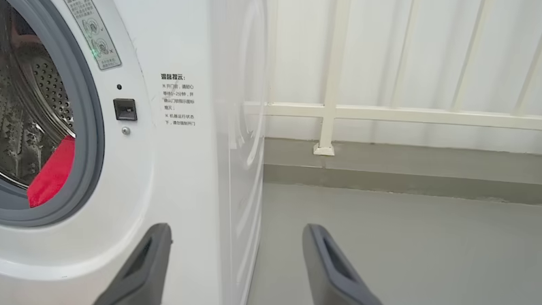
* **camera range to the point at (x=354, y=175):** 3.9 feet
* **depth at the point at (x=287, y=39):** 4.1 feet
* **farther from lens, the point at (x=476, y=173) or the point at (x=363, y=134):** the point at (x=363, y=134)
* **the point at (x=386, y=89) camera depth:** 4.2 feet
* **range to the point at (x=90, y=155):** 1.2 feet
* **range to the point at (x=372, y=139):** 4.7 feet
